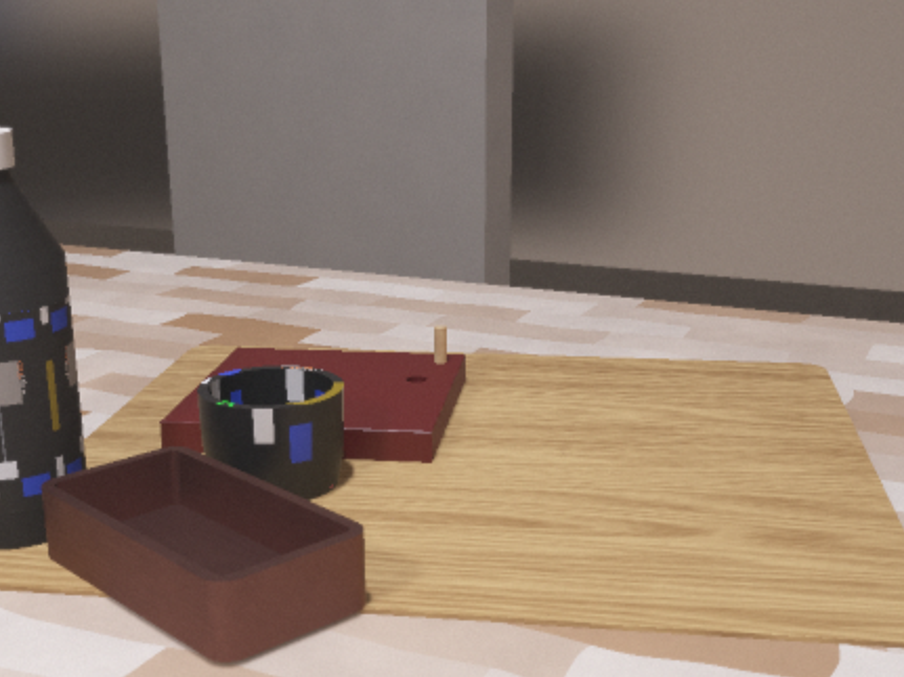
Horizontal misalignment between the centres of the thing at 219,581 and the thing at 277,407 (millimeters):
98
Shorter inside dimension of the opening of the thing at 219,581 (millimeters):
55
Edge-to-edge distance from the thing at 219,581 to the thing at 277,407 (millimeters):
15
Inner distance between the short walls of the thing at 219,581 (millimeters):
113
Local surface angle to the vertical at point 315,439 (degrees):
2
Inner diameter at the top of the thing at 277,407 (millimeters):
53
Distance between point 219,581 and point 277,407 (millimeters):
131
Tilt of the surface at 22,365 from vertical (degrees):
0
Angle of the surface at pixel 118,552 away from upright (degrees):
0
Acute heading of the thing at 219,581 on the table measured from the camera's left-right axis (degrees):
46
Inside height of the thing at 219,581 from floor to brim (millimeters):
24
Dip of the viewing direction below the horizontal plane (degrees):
15
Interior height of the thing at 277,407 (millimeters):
37
